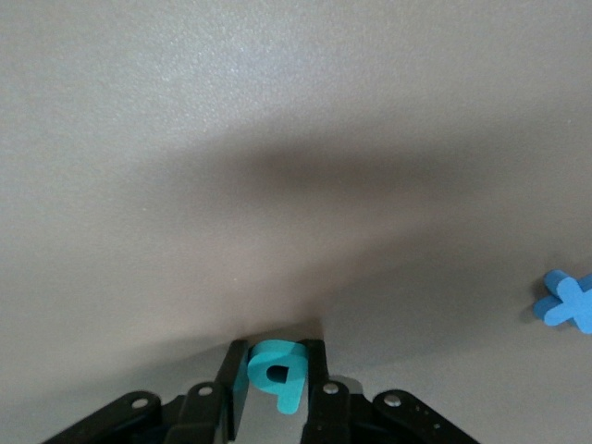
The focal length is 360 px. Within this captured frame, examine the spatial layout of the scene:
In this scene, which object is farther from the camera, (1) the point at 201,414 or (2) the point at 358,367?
(2) the point at 358,367

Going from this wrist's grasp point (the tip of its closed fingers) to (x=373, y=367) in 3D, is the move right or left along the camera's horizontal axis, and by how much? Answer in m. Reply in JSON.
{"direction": "right", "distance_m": 0.044}

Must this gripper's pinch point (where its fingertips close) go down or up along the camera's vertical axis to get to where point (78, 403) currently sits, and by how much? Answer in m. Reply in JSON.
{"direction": "down", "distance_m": 0.019}

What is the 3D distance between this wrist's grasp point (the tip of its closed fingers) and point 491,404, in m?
0.103

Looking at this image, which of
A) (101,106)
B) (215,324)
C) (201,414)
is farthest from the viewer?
(215,324)

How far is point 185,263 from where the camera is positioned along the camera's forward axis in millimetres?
144

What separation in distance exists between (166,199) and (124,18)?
2.47 inches

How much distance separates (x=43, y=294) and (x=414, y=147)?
0.160m

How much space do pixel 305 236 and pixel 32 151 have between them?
10.6 centimetres

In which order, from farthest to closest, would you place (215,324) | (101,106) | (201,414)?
(215,324)
(101,106)
(201,414)

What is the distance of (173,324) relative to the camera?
5.99 inches

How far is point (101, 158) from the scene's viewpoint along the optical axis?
13.2 centimetres

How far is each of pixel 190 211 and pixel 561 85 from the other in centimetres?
14.4

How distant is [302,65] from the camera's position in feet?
0.407

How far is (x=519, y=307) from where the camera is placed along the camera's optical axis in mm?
152

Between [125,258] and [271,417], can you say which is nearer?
[125,258]

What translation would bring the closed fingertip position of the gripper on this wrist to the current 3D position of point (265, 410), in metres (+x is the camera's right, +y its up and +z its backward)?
(-0.005, -0.023, -0.001)

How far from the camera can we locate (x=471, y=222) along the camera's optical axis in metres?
0.141

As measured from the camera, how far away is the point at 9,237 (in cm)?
14.0

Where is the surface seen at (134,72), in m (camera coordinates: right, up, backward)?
(-0.057, 0.054, -0.124)

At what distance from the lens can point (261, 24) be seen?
4.74 inches

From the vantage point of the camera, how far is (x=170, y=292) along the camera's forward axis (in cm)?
14.8

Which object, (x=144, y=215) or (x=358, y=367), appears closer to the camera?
(x=144, y=215)

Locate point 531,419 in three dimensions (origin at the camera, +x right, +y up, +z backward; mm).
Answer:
(110, -92, -169)

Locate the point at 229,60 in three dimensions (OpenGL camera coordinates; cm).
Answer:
(-2.4, 5.7, -12.3)

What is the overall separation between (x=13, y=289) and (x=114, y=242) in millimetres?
49
